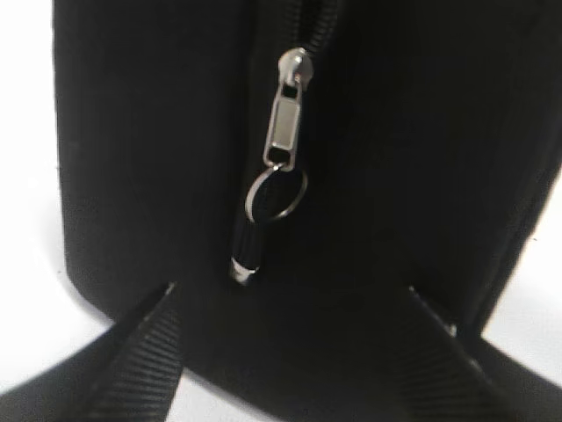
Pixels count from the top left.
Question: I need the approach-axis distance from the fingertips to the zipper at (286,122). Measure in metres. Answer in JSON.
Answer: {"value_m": 0.016}

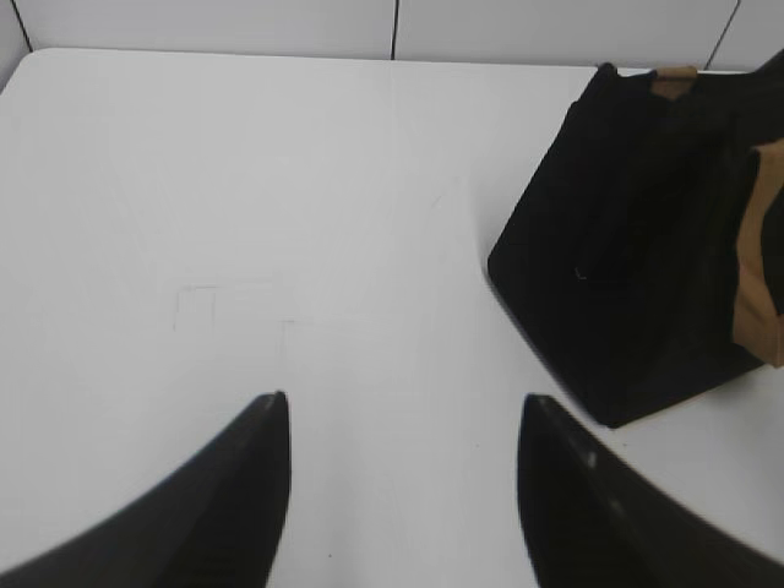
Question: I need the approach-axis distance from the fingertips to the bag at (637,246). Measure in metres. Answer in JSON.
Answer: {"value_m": 0.191}

